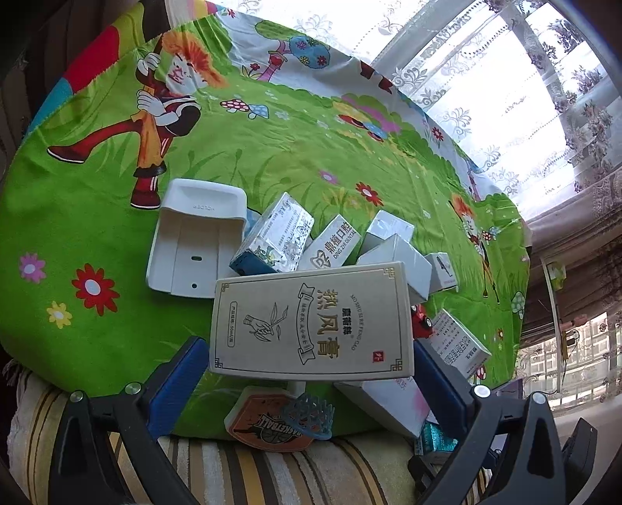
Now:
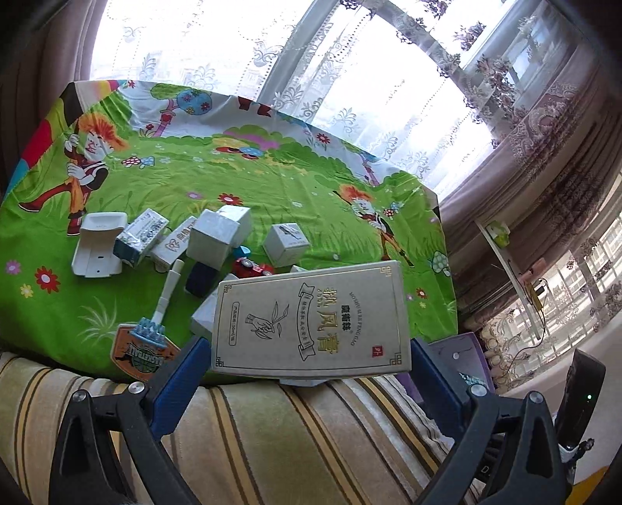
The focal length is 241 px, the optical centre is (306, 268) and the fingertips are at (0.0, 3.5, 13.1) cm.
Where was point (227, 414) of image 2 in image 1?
[374, 483]
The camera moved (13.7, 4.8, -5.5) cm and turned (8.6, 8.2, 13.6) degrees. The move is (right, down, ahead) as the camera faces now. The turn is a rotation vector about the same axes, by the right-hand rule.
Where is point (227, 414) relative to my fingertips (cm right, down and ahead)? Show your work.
Match in image 1: (374, 483)
Lens distortion: too large to triangulate
Depth ≈ 15.1 cm
Right of the camera ≈ -6.0 cm
Down from the camera ≈ 11.1 cm
Offset = (right, down, depth) − fingertips = (-6.0, 11.1, 15.1) − (0.0, 3.5, 13.1) = (-6.0, 7.6, 2.0) cm
Would closing now pinch that exact spot? no
